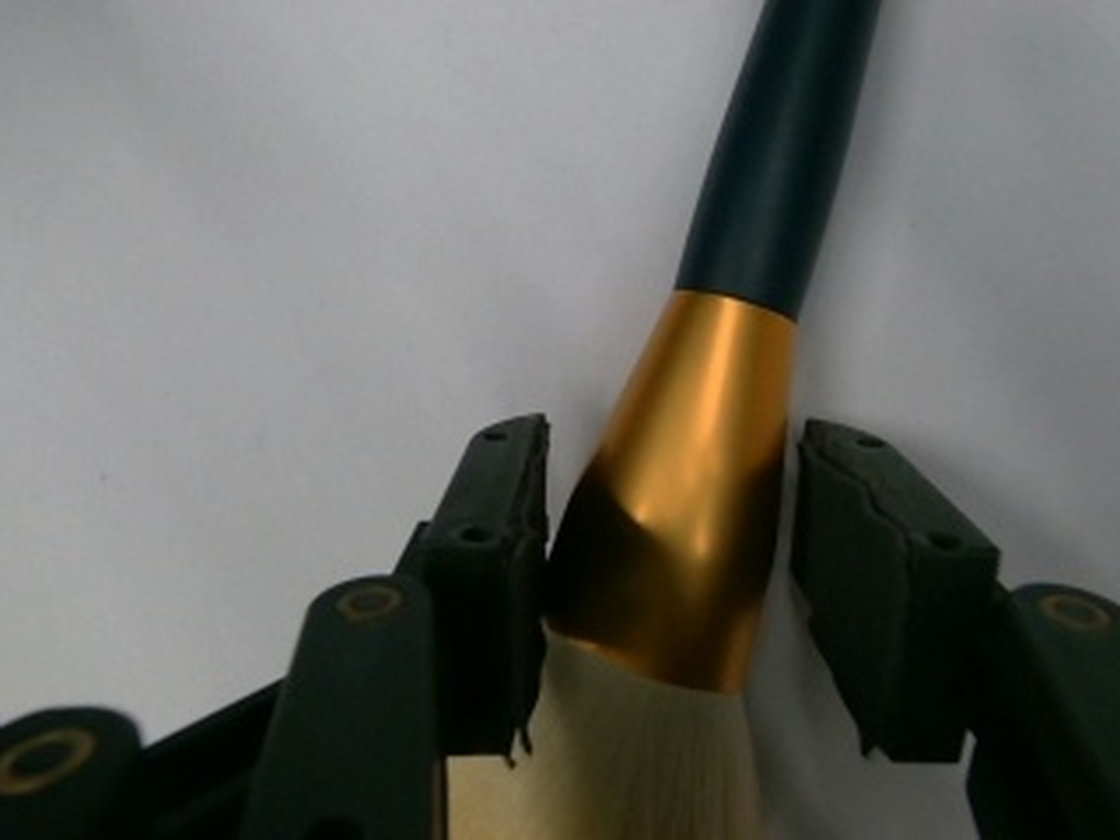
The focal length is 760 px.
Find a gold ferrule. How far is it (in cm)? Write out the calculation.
Position in the image: (663, 551)
Opposite edges: (637, 668), (720, 296)
Size in pixels = √((720 − 637)² + (668 − 296)²) = 381 px
Real size ≈ 4.0 cm
Depth = focal length × real size ÷ size in pixels = 760 × 4.0 ÷ 381 = 8.0 cm
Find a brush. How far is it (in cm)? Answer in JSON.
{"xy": [638, 771], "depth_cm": 7.6}
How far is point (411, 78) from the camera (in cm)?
11.8
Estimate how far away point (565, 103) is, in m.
0.11
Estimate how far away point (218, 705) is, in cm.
12.7
